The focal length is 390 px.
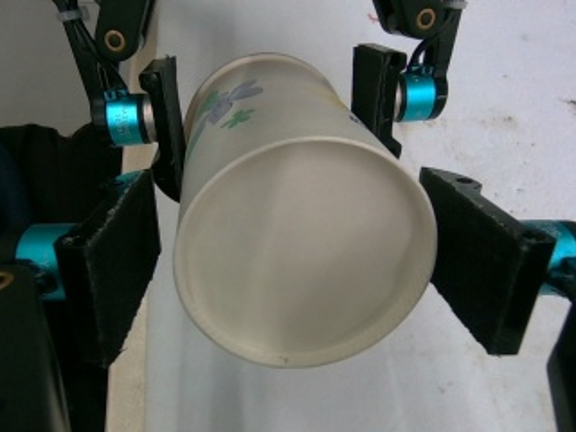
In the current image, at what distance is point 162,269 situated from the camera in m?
0.172

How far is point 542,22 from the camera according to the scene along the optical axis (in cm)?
29.9

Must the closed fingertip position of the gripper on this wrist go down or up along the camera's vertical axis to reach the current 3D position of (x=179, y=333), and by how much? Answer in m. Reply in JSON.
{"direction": "down", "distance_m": 0.043}

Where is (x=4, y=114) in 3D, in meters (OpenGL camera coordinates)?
(-0.704, 0.253, -0.907)

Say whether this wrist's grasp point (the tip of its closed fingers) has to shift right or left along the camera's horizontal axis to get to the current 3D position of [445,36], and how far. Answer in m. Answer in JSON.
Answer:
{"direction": "right", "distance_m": 0.047}

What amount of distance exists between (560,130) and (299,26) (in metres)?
0.173

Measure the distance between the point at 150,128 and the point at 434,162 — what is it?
164 mm

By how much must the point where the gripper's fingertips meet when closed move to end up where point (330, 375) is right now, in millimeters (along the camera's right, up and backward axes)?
(18, -59, -50)

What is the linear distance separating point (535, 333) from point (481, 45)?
0.193m

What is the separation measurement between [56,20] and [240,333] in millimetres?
1347

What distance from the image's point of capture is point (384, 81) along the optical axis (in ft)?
0.382

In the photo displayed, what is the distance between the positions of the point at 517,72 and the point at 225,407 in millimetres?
269

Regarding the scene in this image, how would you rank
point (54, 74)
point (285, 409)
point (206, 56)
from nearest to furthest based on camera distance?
1. point (285, 409)
2. point (206, 56)
3. point (54, 74)

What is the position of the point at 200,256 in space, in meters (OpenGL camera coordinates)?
(-0.016, -0.008, -0.072)

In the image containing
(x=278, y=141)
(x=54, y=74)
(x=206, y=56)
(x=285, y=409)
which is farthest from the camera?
(x=54, y=74)

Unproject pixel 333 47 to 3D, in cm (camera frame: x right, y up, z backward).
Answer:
(2.9, 10.8, -25.5)

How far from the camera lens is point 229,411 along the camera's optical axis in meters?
0.150

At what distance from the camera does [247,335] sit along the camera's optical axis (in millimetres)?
81

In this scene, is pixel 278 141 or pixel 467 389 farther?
pixel 467 389

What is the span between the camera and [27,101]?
0.935 m

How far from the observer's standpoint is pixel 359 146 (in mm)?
66

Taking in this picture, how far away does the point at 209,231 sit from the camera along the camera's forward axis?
0.070 meters

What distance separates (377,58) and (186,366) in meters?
0.132

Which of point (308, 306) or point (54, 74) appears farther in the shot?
point (54, 74)

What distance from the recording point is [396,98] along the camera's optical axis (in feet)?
0.387

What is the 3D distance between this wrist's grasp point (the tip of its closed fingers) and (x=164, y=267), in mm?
82
